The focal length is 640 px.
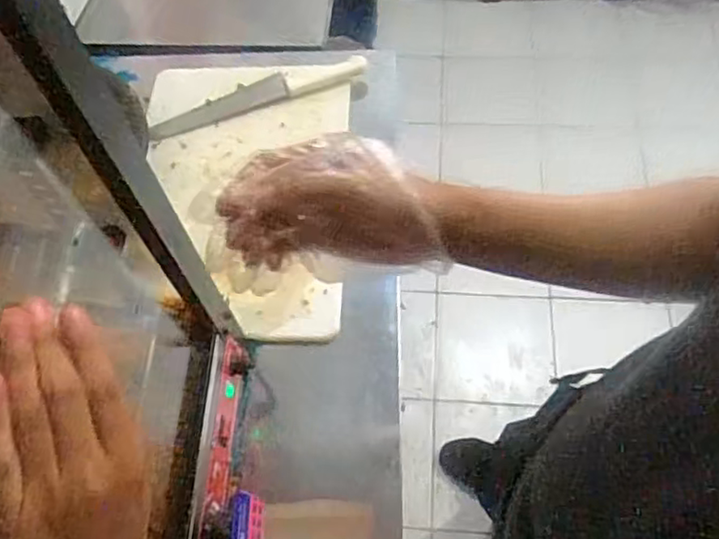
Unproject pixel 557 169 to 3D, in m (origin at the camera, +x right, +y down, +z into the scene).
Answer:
(0.660, -0.333, 2.132)

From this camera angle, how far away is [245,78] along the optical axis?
923 millimetres

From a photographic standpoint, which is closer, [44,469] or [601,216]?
[44,469]

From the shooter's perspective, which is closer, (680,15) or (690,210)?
(690,210)

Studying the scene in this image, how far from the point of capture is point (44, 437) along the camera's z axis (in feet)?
1.01

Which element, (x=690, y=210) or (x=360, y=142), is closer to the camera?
(x=360, y=142)

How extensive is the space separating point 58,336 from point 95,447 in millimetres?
59

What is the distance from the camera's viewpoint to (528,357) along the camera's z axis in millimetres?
1557

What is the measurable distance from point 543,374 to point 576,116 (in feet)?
2.86

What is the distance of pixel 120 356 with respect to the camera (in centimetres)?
56.1

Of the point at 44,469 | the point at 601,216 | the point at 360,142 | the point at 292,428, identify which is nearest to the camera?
the point at 44,469

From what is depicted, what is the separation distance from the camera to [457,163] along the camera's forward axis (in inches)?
78.84

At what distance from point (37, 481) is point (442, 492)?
4.046 feet

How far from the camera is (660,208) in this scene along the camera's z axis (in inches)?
18.14

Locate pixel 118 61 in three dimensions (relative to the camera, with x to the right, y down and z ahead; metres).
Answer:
(-0.355, -0.306, 0.943)

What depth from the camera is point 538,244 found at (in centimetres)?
45.7

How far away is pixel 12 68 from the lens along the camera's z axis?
362 mm

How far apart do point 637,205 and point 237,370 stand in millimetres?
419

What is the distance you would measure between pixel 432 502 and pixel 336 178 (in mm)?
1189

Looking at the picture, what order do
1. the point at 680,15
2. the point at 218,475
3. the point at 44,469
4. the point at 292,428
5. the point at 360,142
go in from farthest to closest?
the point at 680,15
the point at 292,428
the point at 218,475
the point at 360,142
the point at 44,469

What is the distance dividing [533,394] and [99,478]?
1.33 metres

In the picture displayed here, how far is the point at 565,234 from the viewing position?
459 millimetres

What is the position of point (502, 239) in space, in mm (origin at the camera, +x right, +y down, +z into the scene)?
(100, -21, 448)
